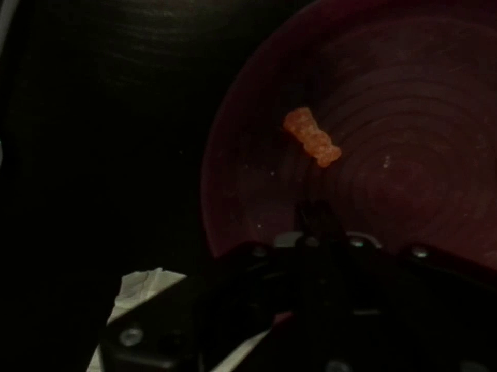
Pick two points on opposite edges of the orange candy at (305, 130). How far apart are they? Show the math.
Real span ≈ 3.2 cm
Opposite edges: (290, 111), (331, 163)
Apparent span = √((331 - 290)² + (163 - 111)²) = 66 px
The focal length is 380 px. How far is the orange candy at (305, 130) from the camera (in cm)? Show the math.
Depth = focal length × real span / apparent span = 380 × 3.2 / 66 = 18.4 cm
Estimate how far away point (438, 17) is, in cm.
15.7
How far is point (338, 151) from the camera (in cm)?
18.0
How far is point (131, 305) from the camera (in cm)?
22.2
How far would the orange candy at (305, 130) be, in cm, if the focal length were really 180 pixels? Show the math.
Depth = focal length × real span / apparent span = 180 × 3.2 / 66 = 8.7 cm
